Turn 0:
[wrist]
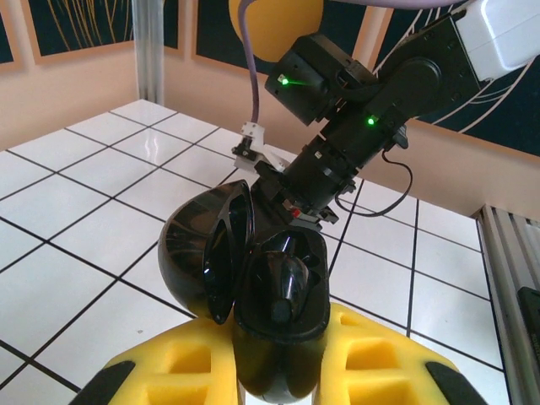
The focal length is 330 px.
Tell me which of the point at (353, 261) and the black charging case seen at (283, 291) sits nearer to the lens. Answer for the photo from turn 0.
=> The black charging case seen at (283, 291) is nearer.
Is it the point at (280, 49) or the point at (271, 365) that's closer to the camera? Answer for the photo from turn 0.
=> The point at (271, 365), it seems.
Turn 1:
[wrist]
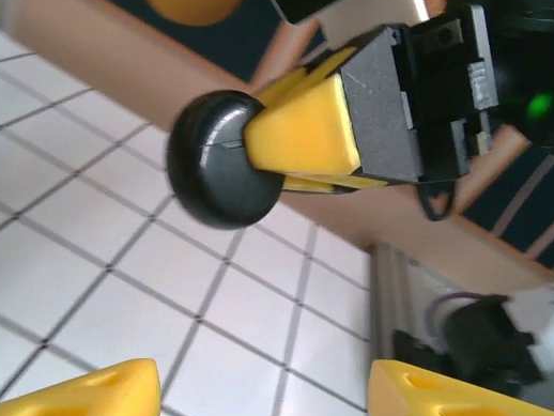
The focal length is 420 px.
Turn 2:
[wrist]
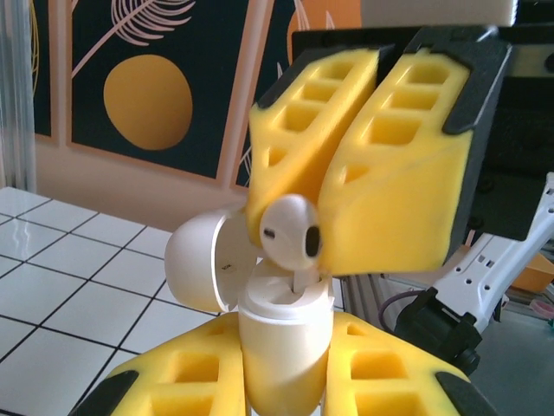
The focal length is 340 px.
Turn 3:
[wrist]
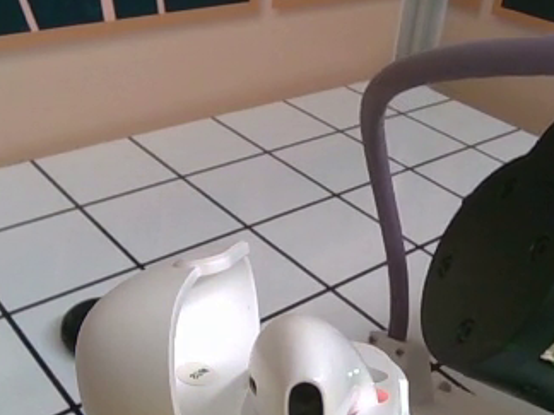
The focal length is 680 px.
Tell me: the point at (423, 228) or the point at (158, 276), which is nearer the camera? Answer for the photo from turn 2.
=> The point at (423, 228), by the look of it.
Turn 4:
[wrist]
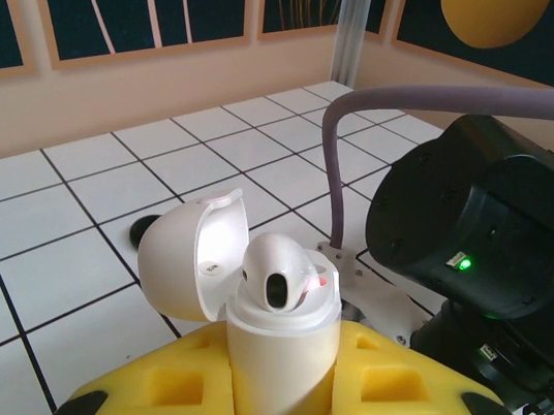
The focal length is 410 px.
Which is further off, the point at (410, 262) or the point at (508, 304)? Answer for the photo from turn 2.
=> The point at (508, 304) is the farther one.
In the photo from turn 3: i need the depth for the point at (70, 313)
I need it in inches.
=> Depth: 16.9 inches.
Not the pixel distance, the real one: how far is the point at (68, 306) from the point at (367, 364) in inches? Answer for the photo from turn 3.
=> Roughly 16.1 inches.
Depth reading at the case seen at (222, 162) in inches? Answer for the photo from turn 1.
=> 5.5 inches or so.
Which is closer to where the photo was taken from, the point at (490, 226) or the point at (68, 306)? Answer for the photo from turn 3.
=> The point at (490, 226) is in front.
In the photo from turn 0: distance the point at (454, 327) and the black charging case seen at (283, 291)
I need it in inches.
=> It comes to 15.5 inches.
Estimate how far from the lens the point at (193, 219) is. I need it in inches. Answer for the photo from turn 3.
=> Maybe 22.2 inches.
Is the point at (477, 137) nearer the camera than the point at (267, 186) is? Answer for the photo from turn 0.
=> No
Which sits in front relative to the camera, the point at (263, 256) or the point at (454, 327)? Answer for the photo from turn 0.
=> The point at (263, 256) is closer to the camera.
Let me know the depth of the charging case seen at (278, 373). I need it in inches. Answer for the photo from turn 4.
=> That's 2.7 inches.
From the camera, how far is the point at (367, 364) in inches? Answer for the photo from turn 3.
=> 3.1 inches, roughly.
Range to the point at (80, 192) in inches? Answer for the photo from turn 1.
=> Depth: 18.0 inches.
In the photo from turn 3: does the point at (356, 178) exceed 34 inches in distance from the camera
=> No
